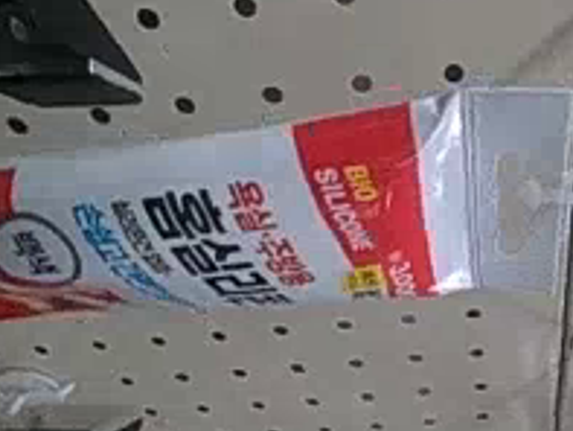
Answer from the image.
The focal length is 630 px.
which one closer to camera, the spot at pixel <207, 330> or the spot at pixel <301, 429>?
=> spot at pixel <207, 330>
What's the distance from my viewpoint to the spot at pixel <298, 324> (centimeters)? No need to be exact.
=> 28
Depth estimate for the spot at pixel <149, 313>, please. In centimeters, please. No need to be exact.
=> 29
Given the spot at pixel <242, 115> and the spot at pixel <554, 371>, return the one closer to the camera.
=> spot at pixel <242, 115>
